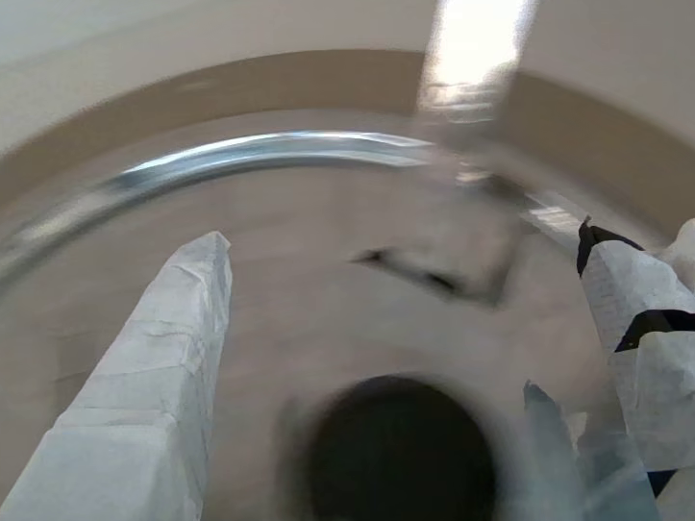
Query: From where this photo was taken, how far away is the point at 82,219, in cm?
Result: 20.2 cm
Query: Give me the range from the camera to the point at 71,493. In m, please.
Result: 0.068 m
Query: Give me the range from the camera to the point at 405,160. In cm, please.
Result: 20.2 cm
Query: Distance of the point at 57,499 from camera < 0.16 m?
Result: Yes
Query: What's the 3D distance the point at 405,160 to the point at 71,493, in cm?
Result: 15.5 cm
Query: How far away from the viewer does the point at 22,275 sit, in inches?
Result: 7.7 in
